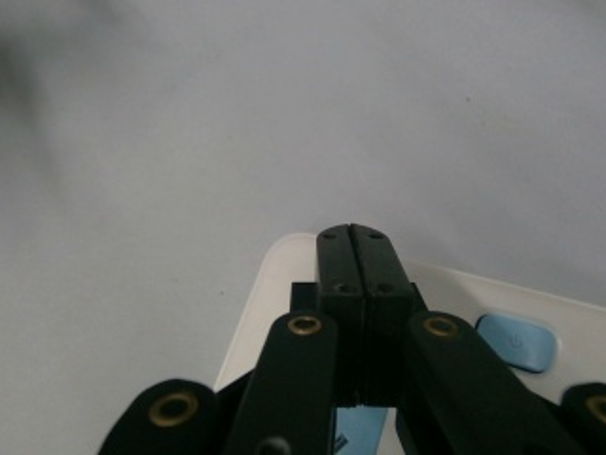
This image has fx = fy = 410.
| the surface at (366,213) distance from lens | 0.160 m |
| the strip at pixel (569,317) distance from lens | 0.103 m |
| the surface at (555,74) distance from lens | 0.161 m |
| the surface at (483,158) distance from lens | 0.156 m |
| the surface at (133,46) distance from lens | 0.240 m |
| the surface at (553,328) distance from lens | 0.103 m |
